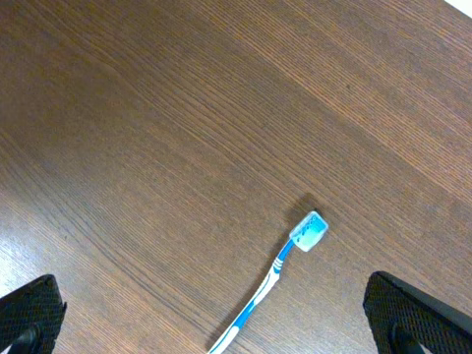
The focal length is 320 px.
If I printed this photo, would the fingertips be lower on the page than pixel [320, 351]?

no

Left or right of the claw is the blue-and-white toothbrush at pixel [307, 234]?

right

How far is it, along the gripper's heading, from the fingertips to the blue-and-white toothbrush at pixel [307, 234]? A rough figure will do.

~19 centimetres

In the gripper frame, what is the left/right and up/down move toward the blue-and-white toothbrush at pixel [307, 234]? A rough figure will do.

right 9 centimetres, down 12 centimetres

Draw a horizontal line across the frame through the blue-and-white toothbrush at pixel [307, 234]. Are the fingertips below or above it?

below

